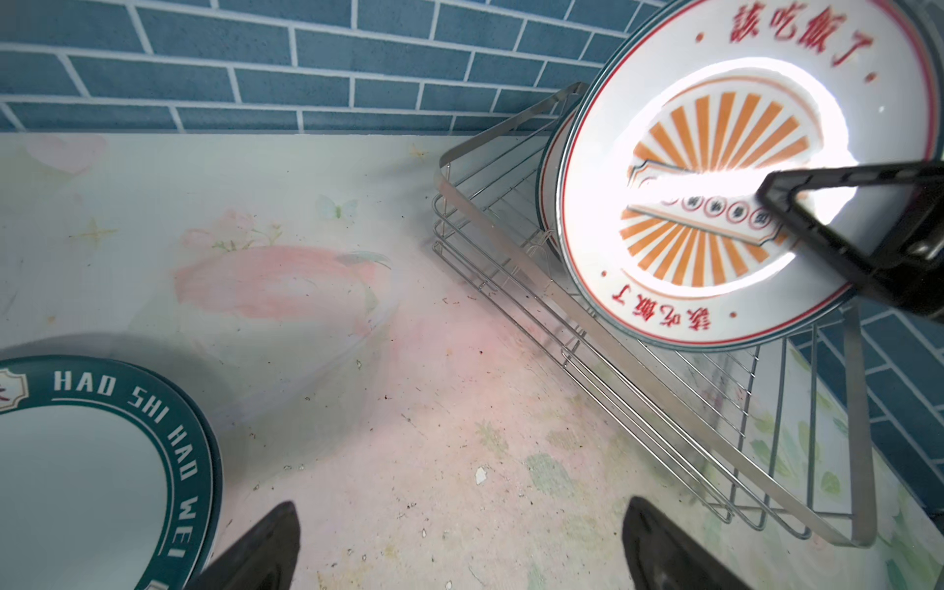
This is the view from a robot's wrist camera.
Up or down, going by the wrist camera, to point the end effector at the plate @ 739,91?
up
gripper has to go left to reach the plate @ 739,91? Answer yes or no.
no
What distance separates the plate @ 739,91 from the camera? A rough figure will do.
17 centimetres
